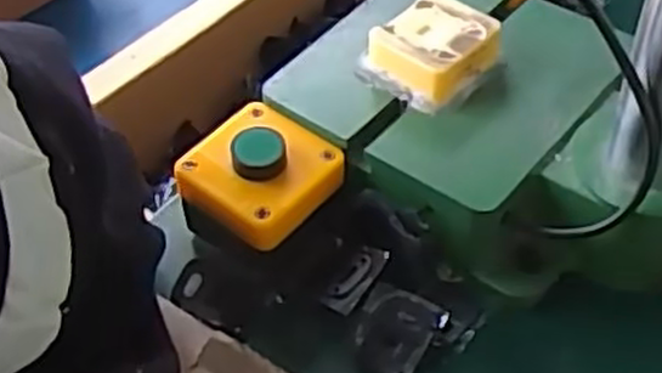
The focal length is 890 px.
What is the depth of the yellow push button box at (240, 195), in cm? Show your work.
Endpoints: (211, 220), (307, 128)
True span ~ 7.2 cm
Span in the image = sqrt((307 - 211)**2 + (220 - 128)**2) = 133 px
Distance = focal length * true span / span in the image = 890 * 7.2 / 133 = 48.2 cm
